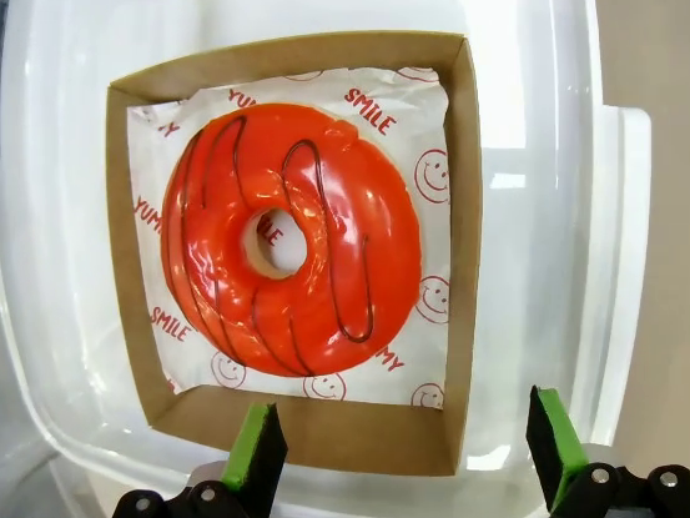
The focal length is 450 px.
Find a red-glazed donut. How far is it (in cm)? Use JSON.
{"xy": [260, 159], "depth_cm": 12.8}
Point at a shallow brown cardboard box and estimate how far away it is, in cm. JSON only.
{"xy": [346, 436], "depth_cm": 17.2}
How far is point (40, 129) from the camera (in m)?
0.184
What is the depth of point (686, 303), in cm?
15.1
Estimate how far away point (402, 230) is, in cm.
13.1
